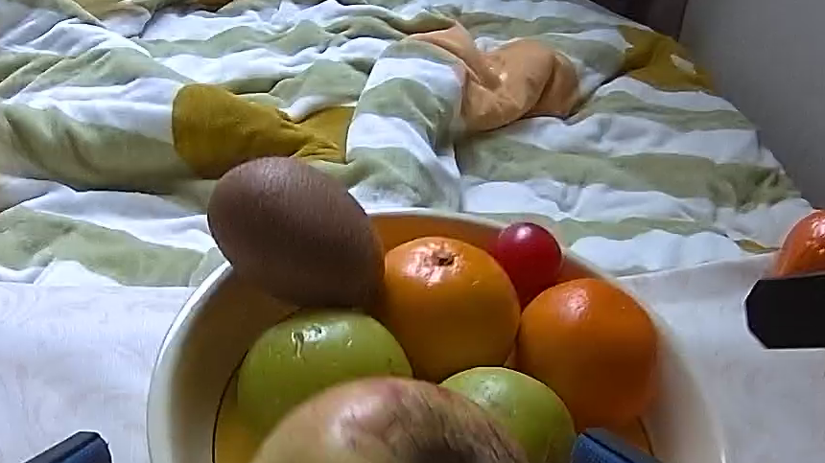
> What width must the gripper clear to close on the brown kiwi? A rough figure will do.
0.04 m
> What's the overall length of the brown kiwi? A rough figure will do.
0.06 m
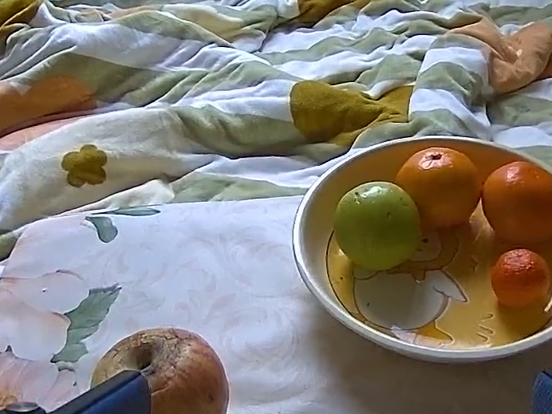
> What width must the gripper clear to close on the green apple? A rough figure will do.
0.05 m
